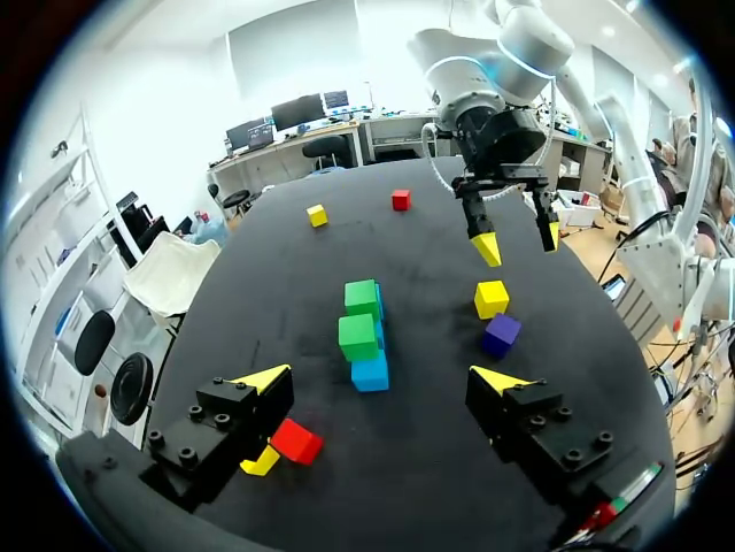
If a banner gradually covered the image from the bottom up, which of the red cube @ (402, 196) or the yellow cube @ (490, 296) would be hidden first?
The yellow cube

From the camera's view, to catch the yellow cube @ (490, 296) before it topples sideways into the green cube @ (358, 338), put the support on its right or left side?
Left

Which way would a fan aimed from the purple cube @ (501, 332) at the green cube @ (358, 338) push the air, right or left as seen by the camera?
Left

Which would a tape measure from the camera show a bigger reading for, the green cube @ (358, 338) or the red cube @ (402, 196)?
The red cube

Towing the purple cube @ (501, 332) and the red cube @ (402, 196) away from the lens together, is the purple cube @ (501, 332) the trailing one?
Yes

